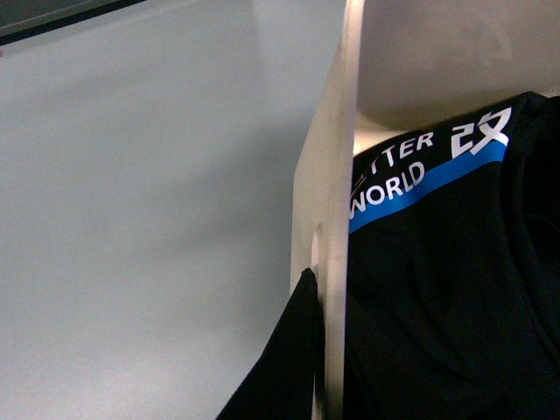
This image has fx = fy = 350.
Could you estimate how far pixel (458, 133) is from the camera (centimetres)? 23.0
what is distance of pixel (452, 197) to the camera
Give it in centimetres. 22.8
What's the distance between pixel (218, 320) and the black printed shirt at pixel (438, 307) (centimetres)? 25.4
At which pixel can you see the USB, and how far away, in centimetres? Not in the image
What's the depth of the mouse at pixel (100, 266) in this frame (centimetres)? Not in view
